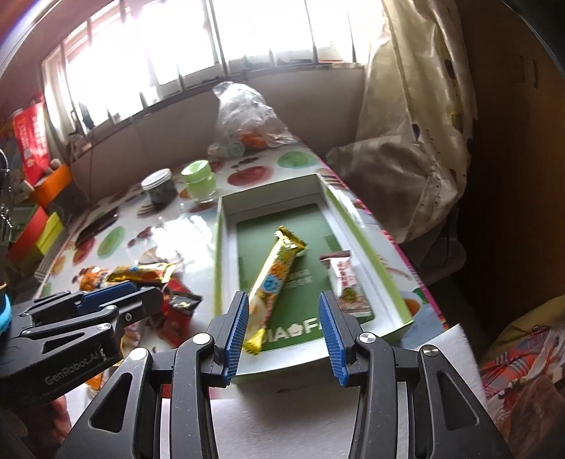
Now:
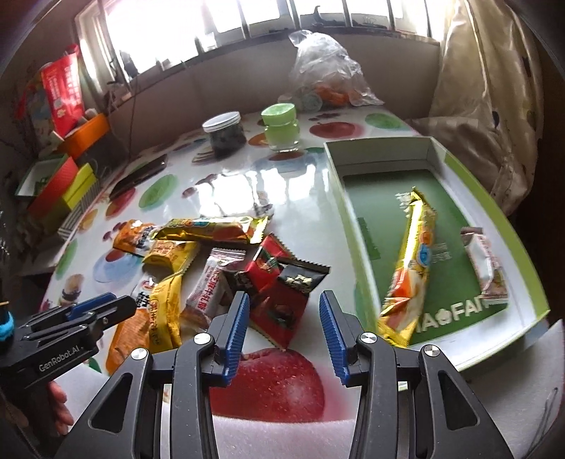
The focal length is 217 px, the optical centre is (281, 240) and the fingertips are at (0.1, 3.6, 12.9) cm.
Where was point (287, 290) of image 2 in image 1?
[175, 312]
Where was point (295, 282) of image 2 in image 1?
[178, 307]
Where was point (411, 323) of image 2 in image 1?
[257, 335]
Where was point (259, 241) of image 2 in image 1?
[167, 281]
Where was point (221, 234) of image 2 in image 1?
[146, 277]
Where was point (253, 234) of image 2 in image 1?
[164, 276]
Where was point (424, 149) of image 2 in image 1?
[312, 185]
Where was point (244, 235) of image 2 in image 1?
[158, 277]
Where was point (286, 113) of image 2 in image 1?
[200, 171]
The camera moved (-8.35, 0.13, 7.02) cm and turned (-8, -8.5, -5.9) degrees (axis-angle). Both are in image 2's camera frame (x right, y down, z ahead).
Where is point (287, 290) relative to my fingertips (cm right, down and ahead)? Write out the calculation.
Match in image 1: (175, 312)
Lens distortion: too large to triangulate
Depth: about 13.5 cm
Right of the camera = (x - centre x) * depth / focal length = (287 - 281) * 13.5 / 217 = 0.4 cm
Down from the camera = (y - centre y) * depth / focal length = (290 - 240) * 13.5 / 217 = 3.1 cm
Offset = (right, down, depth) - fingertips = (0.4, 3.1, 13.5) - (0.1, 3.6, 12.9) = (0.3, -0.5, 0.6) cm
Between the fingers? maybe
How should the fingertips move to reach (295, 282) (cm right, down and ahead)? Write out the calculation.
Match in image 1: (178, 307)
Lens distortion: too large to triangulate
Depth: about 13.6 cm
Right of the camera = (x - centre x) * depth / focal length = (295 - 281) * 13.6 / 217 = 0.9 cm
Down from the camera = (y - centre y) * depth / focal length = (282 - 240) * 13.6 / 217 = 2.6 cm
Offset = (right, down, depth) - fingertips = (0.9, 2.6, 13.6) - (0.1, 3.6, 12.9) = (0.8, -1.0, 0.7) cm
Between the fingers? maybe
